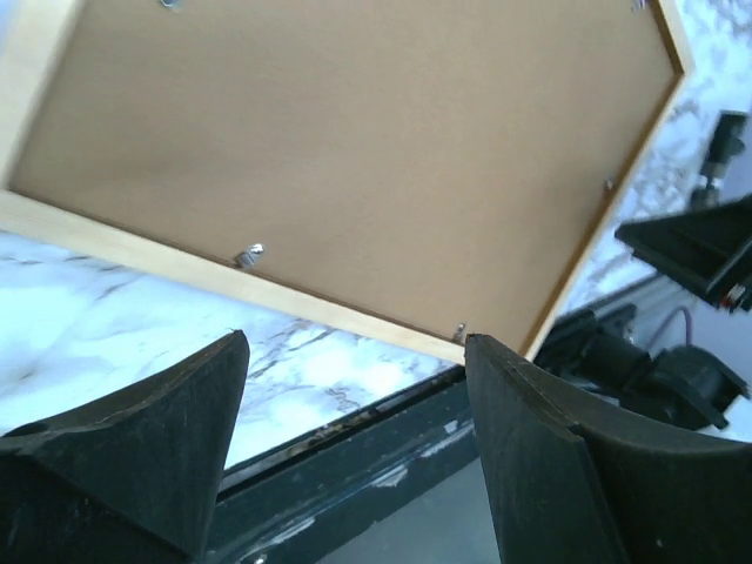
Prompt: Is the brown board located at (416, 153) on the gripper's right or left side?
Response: right

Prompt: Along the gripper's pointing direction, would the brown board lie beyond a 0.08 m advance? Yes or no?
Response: Yes

